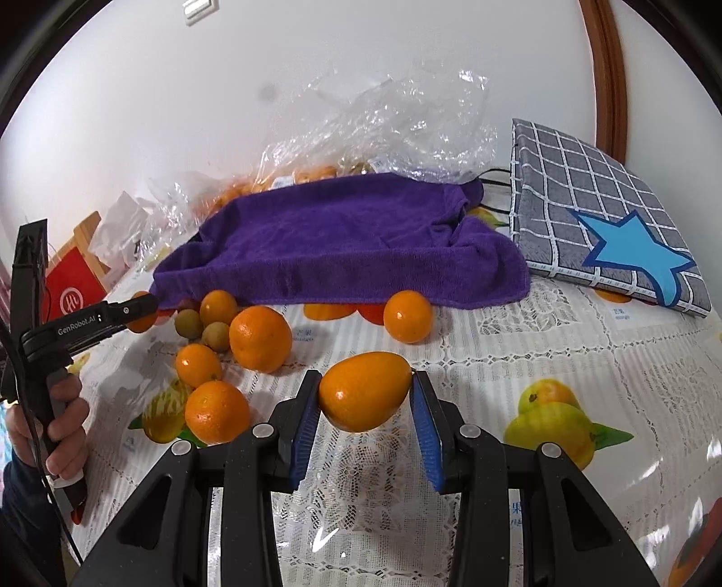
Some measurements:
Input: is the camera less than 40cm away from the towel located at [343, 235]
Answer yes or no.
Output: Yes.
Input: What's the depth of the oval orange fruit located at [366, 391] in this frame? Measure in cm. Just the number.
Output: 10
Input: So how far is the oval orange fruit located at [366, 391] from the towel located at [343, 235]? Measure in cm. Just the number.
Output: 22
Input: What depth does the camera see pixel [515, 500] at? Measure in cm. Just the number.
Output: 9
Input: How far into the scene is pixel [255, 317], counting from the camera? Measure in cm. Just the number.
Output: 16
